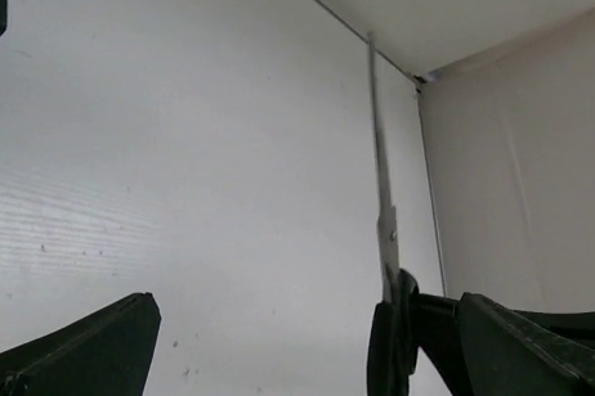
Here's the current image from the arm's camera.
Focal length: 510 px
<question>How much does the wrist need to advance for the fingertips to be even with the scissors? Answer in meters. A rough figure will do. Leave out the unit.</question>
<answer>0.01</answer>
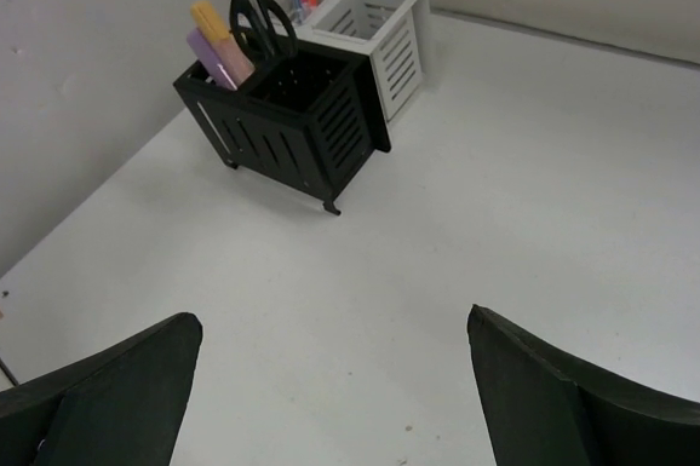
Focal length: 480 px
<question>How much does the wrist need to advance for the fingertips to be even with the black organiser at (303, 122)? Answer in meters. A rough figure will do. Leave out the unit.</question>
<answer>0.28</answer>
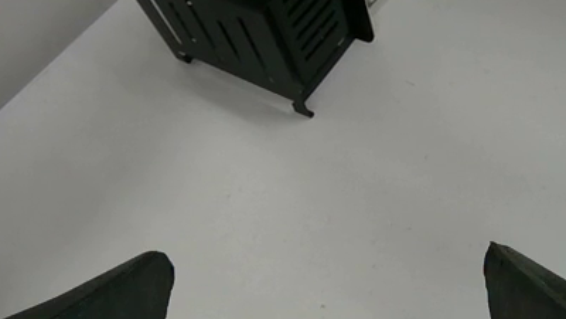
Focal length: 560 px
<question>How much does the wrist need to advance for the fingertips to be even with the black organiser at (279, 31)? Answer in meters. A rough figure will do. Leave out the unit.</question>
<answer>0.29</answer>
